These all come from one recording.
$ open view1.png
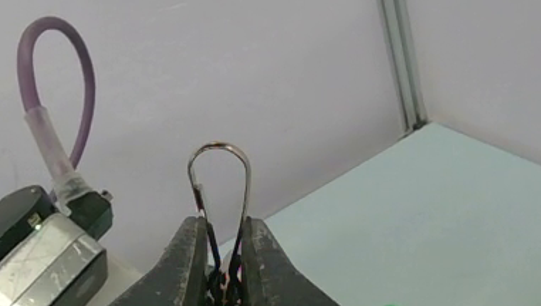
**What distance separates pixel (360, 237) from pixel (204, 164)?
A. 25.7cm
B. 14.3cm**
A

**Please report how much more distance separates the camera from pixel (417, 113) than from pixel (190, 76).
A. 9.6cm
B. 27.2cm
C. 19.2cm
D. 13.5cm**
C

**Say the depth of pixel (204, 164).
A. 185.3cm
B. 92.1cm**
B

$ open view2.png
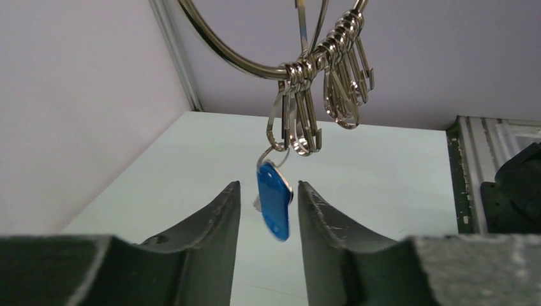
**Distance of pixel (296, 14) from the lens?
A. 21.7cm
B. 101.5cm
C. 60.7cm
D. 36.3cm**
C

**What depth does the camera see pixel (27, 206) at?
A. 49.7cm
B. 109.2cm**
A

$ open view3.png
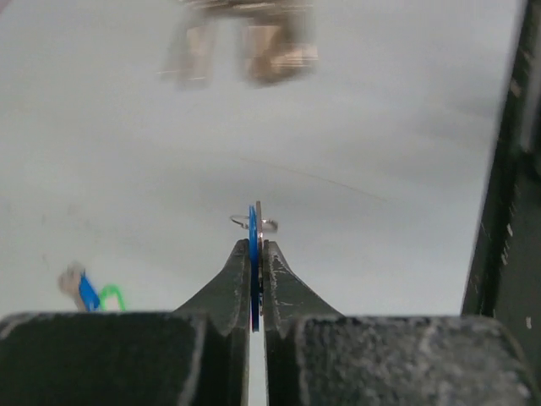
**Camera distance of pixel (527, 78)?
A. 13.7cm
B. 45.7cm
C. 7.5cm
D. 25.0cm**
B

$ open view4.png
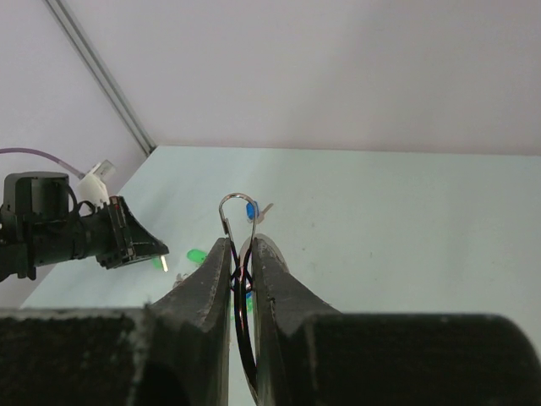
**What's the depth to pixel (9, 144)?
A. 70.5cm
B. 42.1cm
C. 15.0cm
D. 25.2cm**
A

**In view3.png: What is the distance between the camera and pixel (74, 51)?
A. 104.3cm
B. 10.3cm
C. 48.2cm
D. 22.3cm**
C

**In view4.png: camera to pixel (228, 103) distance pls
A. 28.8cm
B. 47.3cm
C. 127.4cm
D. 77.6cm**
D

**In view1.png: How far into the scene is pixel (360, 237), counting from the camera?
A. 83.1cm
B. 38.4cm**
A

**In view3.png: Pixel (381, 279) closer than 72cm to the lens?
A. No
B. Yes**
B

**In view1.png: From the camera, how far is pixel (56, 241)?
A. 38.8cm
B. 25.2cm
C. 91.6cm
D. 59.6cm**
B

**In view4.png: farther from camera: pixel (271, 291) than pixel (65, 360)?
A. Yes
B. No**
A

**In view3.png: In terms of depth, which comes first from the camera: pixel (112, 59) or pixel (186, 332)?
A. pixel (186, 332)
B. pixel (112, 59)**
A

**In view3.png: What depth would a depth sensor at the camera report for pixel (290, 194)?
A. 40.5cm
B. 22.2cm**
A

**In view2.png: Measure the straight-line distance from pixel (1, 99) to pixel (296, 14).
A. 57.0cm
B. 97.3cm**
A

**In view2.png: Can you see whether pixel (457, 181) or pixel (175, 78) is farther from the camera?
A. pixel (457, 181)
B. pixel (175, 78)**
B

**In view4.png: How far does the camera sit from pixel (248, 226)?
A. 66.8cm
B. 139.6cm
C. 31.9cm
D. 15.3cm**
A

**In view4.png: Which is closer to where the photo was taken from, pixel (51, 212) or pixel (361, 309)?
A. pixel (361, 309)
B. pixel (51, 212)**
B

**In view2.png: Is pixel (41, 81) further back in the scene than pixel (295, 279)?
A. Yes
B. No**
A

